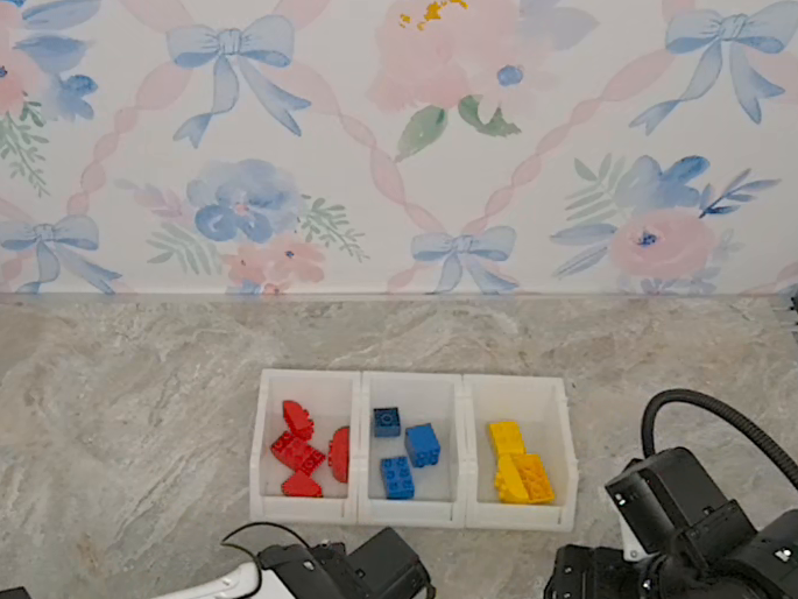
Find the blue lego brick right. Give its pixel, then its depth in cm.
(423, 441), 105.2 cm
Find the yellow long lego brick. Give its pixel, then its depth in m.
(510, 491), 1.004 m
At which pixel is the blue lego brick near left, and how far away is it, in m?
(400, 485), 1.018 m
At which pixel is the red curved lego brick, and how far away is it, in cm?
(299, 429), 106.9 cm
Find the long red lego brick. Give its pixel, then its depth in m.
(295, 446), 1.051 m
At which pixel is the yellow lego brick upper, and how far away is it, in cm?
(509, 441), 106.0 cm
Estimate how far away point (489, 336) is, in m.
1.197
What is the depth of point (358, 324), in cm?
120.9
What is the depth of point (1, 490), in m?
1.036
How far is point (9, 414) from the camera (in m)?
1.108
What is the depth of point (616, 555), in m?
0.710
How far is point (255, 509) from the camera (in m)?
0.971
